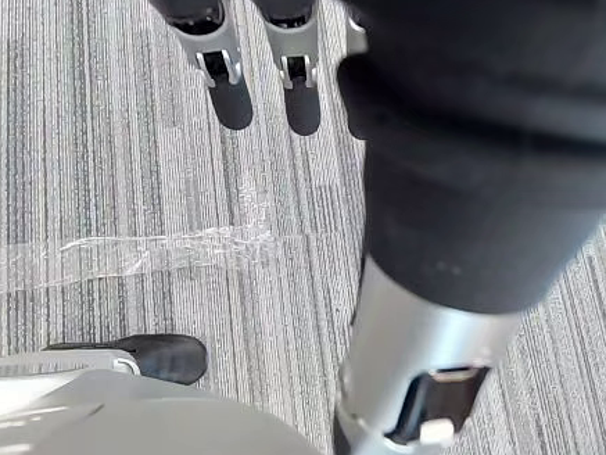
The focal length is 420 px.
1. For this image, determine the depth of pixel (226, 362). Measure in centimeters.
58.2 cm.
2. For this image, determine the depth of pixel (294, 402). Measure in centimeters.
59.6 cm.
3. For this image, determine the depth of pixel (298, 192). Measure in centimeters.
63.9 cm.
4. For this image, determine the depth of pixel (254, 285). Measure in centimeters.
60.4 cm.
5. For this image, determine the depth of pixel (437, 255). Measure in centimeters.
6.1 cm.
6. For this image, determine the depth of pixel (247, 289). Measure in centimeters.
60.1 cm.
